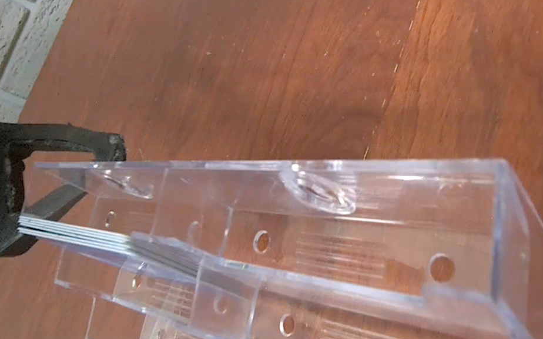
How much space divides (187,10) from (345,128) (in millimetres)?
218

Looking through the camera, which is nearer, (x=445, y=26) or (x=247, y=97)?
(x=445, y=26)

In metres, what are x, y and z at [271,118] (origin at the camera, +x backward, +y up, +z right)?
(-0.251, 0.030, 0.002)

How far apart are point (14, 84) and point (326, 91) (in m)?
0.550

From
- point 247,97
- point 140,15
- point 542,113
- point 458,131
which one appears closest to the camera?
point 542,113

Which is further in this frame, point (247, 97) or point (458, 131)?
point (247, 97)

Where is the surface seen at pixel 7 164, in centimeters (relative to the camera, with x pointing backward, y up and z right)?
(-24.4, 0.3, -13.8)

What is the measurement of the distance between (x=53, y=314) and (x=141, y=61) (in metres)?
0.214

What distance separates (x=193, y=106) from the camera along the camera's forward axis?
312mm

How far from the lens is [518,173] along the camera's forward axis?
0.142 meters

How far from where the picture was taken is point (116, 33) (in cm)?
45.0

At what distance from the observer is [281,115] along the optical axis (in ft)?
0.801

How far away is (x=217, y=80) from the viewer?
0.983 feet

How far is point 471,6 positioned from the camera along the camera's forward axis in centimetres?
17.6

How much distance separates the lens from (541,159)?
137mm

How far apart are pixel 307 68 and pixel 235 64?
0.226ft

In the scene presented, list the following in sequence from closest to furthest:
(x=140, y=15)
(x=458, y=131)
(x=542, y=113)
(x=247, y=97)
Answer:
(x=542, y=113), (x=458, y=131), (x=247, y=97), (x=140, y=15)

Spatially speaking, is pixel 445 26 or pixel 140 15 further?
pixel 140 15

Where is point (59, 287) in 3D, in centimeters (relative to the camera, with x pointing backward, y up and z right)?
(-37.1, -9.1, -17.1)

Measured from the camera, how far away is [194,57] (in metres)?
0.331

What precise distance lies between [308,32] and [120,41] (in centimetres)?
26.0

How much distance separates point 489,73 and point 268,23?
16.3 cm

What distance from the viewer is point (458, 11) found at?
180 millimetres
